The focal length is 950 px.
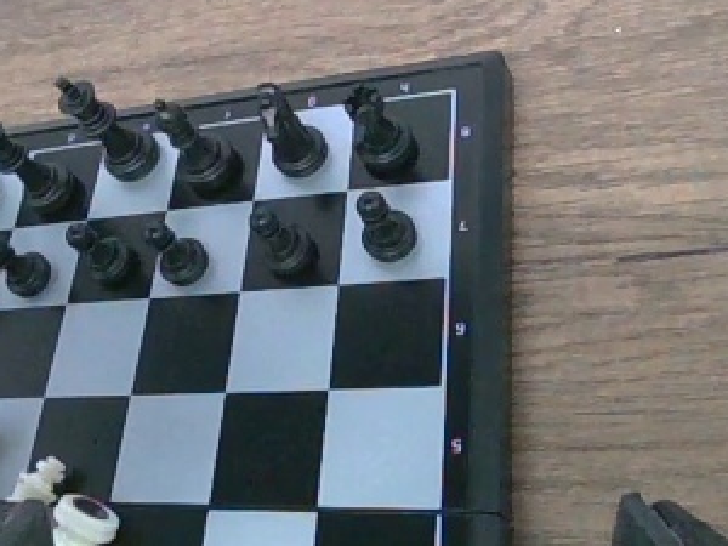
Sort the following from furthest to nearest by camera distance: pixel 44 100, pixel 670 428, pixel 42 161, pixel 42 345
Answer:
pixel 44 100, pixel 42 161, pixel 42 345, pixel 670 428

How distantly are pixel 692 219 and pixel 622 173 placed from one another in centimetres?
2.5

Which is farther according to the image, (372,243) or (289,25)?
(289,25)

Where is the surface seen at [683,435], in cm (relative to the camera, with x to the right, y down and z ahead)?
(8.0, 4.0, 24.3)

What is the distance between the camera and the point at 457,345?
0.839 feet

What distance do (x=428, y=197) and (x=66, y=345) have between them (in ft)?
0.405

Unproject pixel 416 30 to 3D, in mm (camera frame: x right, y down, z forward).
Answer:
(18, -86, 331)

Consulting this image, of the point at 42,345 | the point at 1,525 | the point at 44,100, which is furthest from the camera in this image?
the point at 44,100

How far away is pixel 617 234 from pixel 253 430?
117mm

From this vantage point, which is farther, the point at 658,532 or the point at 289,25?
the point at 289,25

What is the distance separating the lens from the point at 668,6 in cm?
30.1

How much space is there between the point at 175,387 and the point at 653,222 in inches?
5.71

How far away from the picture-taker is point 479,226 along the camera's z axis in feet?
0.884

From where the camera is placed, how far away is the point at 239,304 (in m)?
0.284

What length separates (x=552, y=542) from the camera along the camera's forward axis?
242 millimetres

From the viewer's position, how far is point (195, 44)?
366 millimetres

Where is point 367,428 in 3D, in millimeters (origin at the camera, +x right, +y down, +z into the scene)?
(1, 41, 254)

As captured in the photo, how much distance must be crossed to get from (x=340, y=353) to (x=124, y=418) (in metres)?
0.069

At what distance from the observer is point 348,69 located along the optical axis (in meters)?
0.334

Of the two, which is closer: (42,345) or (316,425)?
(316,425)

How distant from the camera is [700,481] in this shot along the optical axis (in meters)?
0.237

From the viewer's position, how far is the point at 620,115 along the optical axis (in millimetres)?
289

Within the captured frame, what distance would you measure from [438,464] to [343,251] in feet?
0.232
